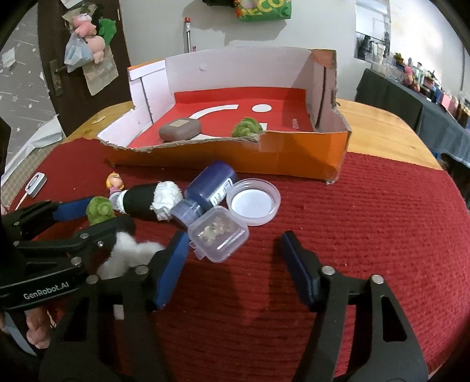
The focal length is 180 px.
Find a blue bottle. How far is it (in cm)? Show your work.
Pixel: (206, 191)
Endpoints: (177, 222), (230, 166)
Size in pixels = √((230 - 177)² + (222 - 166)²) = 77 px
Actual size ≈ 5.9 cm
Distance = focal length · actual size / size in pixels = 180 · 5.9 / 77 = 13.8 cm
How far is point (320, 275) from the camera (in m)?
0.069
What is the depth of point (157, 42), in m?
0.961
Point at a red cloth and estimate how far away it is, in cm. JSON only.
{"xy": [235, 320], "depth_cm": 8.6}
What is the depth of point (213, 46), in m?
0.965
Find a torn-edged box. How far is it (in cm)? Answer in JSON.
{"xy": [284, 88], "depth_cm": 27.4}
